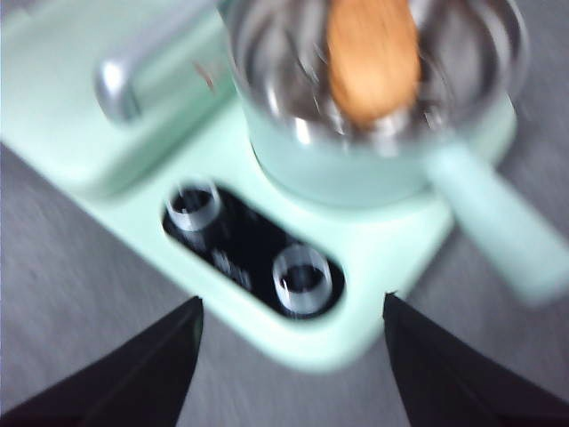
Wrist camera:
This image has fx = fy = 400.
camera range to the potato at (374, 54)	212 millimeters
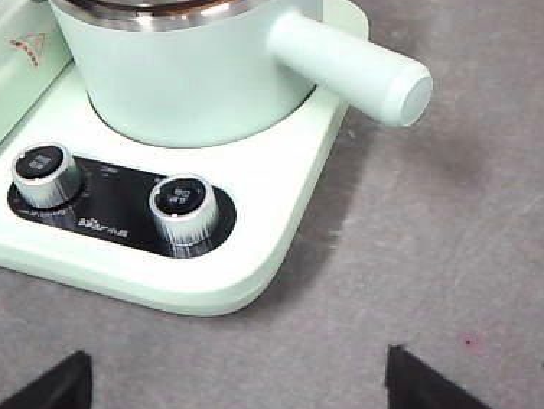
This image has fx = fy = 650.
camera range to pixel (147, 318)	364 millimeters
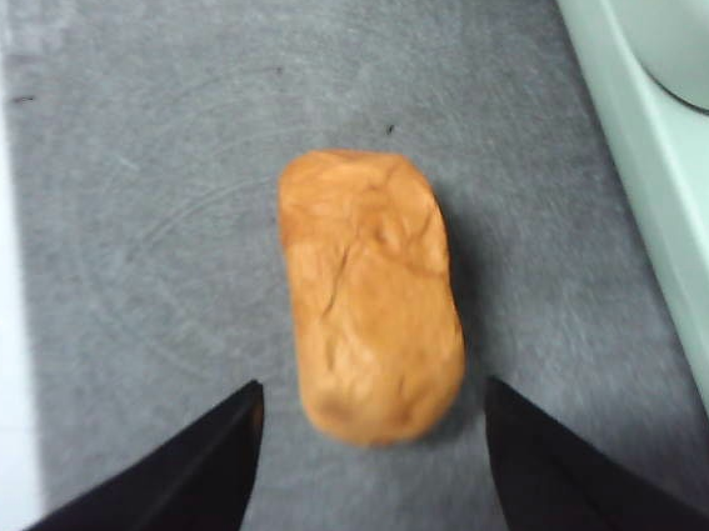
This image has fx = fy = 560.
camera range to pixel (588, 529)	74 millimeters
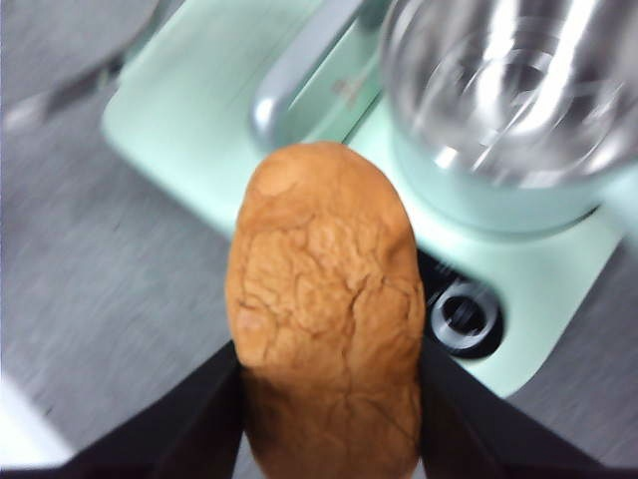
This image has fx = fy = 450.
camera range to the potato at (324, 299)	99 millimeters
